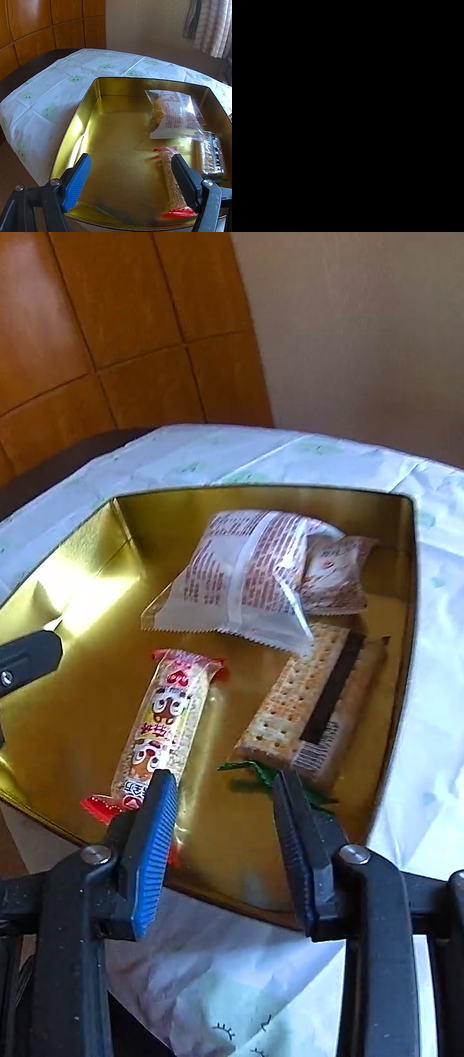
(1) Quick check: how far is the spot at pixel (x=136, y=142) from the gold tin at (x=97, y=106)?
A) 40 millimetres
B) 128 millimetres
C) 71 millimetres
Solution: B
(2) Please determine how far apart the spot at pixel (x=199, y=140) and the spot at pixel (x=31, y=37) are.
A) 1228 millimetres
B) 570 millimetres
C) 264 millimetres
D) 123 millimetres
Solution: A
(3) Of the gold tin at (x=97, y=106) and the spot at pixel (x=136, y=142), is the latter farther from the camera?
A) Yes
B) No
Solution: B
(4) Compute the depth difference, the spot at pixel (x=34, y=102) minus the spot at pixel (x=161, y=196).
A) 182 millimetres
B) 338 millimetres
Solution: A
